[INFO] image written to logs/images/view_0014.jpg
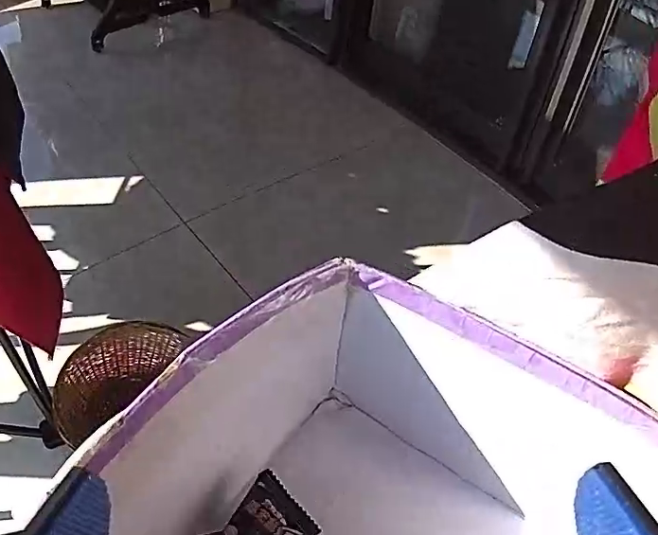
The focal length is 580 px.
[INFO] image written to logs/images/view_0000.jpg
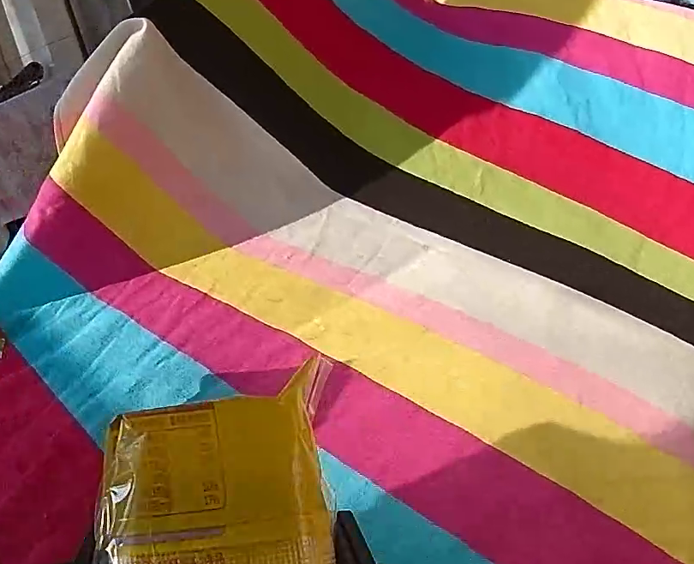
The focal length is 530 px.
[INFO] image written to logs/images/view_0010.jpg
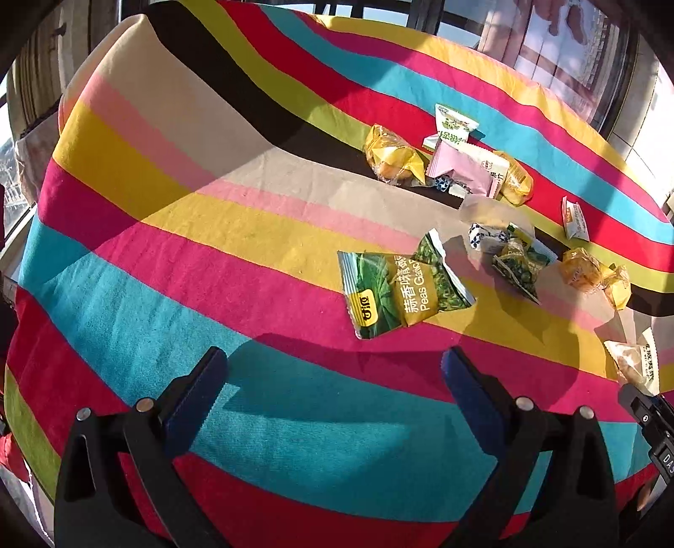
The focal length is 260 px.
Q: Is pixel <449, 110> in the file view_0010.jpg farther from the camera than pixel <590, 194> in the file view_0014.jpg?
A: yes
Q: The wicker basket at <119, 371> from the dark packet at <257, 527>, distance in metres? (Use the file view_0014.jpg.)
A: 0.6 m
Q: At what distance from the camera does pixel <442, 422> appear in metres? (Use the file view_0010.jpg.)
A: 0.1 m
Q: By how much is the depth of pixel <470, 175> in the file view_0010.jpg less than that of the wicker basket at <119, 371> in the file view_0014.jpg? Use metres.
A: 0.6 m
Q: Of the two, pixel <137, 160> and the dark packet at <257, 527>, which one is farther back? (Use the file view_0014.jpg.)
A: pixel <137, 160>
